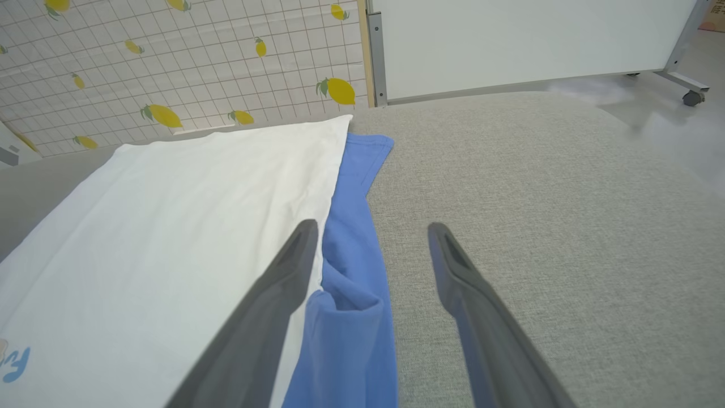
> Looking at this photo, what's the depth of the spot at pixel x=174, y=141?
396 mm
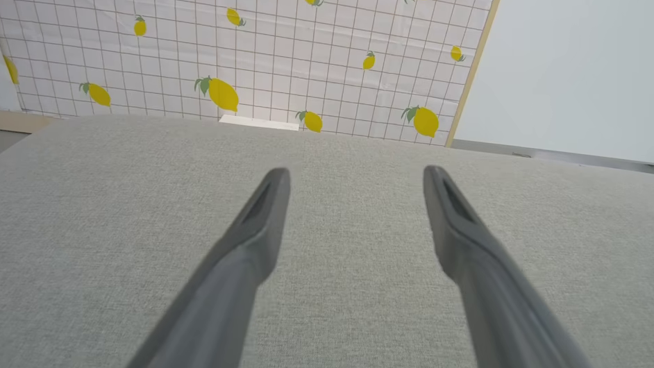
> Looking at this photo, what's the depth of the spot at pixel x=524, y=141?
1152 mm
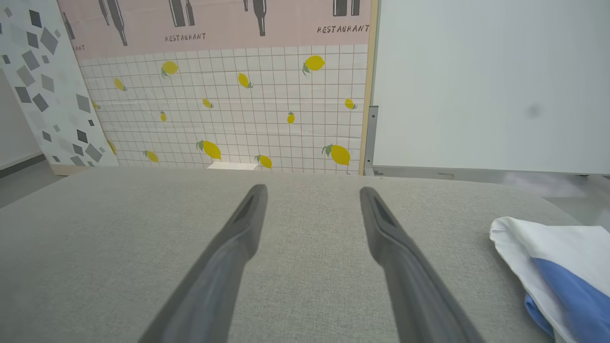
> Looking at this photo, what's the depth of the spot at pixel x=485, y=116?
920 mm
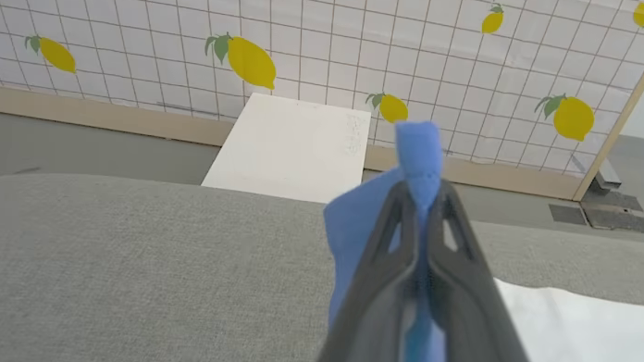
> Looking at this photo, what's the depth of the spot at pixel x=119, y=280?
293 mm
